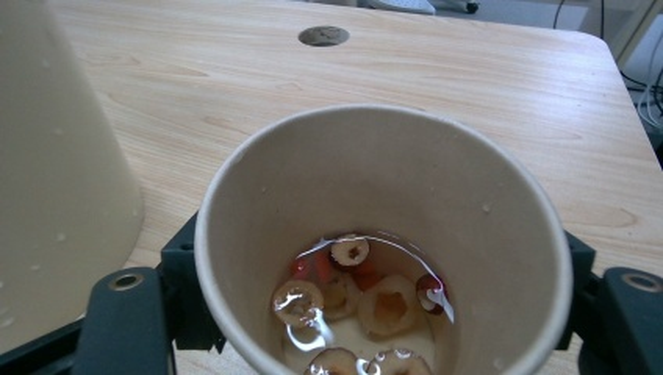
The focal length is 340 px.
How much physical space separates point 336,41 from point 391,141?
0.25 meters

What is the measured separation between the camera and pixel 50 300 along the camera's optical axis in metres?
0.13

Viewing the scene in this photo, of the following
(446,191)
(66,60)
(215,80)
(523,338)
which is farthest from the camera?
(215,80)

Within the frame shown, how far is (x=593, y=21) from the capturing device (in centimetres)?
117.2

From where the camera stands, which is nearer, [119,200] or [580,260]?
[580,260]

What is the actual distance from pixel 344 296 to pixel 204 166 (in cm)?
12.8

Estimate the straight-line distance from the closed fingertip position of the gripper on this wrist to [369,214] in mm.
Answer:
15

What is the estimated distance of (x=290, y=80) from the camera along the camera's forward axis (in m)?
0.27

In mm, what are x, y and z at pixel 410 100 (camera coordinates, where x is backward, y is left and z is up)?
(-246, -59, 64)

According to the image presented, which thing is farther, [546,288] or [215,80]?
[215,80]

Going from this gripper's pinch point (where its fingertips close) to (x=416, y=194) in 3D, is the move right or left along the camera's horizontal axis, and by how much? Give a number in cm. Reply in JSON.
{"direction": "right", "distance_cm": 1.9}

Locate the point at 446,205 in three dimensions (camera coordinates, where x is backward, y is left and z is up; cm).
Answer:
(-10.2, -3.5, -0.5)

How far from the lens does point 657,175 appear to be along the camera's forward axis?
18.8 cm

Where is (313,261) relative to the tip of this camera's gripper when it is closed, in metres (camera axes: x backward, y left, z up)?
(-0.011, 0.015, -0.018)

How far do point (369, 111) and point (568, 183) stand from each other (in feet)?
0.49

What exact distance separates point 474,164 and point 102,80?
1.007 feet

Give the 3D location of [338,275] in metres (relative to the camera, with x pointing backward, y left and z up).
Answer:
(-0.120, -0.003, -0.031)

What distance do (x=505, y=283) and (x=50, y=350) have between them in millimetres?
95

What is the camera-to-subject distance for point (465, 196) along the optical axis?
9.5 cm

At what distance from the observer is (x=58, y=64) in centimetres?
11.5

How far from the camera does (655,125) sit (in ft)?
3.85

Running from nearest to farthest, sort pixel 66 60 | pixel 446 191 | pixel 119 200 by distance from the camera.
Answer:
pixel 446 191 < pixel 66 60 < pixel 119 200

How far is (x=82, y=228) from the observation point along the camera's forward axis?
13.1 centimetres

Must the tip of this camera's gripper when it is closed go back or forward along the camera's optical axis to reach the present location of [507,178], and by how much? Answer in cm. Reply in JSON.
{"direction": "back", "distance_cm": 3.0}

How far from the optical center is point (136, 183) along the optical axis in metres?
0.18

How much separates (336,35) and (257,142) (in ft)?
0.92

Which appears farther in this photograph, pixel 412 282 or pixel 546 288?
pixel 412 282
